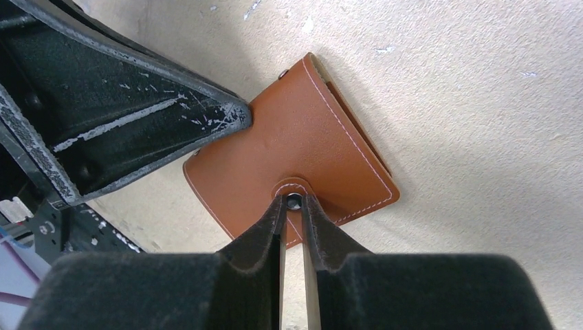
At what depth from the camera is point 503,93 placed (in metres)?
0.117

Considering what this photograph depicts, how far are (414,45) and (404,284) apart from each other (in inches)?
4.63

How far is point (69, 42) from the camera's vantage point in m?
0.101

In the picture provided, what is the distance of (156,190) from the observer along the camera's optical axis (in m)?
0.227

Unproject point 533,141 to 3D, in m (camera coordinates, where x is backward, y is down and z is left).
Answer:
(-0.119, -0.012, -0.095)

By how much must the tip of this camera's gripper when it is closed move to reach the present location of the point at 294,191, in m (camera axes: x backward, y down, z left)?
(0.000, -0.004, 0.000)

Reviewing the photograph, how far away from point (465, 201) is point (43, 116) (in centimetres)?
17.6

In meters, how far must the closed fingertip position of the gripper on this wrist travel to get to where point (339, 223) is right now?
0.026

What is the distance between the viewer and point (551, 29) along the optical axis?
105 mm

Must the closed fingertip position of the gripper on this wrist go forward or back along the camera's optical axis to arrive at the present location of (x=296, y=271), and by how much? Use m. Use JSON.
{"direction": "forward", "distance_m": 0.050}

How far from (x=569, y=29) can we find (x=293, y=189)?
122 millimetres

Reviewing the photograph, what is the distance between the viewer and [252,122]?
0.495ft

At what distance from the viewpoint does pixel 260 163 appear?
0.158m

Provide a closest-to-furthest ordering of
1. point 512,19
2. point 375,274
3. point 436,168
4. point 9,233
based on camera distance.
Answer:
point 375,274 → point 512,19 → point 436,168 → point 9,233

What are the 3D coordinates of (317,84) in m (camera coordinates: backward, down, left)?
(-0.132, -0.038, -0.009)

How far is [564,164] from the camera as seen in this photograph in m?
0.118

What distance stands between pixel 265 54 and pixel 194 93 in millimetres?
44

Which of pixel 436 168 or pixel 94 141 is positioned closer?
pixel 94 141

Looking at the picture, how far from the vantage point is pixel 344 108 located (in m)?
0.141

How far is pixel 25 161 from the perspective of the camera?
102 millimetres

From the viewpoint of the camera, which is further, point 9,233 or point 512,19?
point 9,233

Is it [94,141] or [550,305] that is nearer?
[94,141]

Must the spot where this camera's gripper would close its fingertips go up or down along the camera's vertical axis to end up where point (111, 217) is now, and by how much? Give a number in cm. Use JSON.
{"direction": "down", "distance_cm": 2.8}

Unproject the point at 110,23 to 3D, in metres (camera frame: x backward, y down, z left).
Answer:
(-0.183, -0.091, 0.116)

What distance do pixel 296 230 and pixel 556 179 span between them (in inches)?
4.67

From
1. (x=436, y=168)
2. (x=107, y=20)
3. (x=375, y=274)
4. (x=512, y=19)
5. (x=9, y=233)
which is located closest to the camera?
(x=375, y=274)

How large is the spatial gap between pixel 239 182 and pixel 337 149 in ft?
0.199
